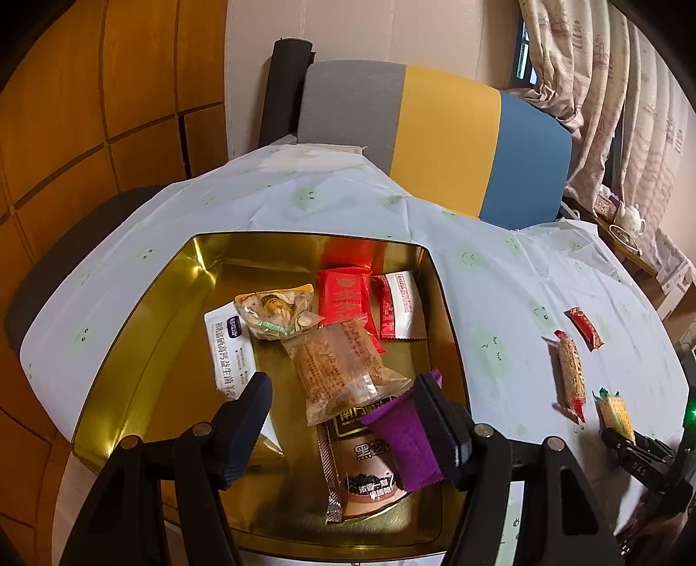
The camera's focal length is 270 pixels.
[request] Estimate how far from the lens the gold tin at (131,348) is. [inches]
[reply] The depth is 7.2 in.
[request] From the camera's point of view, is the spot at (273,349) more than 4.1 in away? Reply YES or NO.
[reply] YES
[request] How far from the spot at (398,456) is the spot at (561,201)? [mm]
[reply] Roughly 1215 mm in a straight line.
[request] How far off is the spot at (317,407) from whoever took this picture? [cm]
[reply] Its depth is about 16.6 cm.
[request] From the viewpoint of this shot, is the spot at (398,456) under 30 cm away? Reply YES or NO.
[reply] YES
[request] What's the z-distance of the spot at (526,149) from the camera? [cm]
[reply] Looks like 71.2 cm.
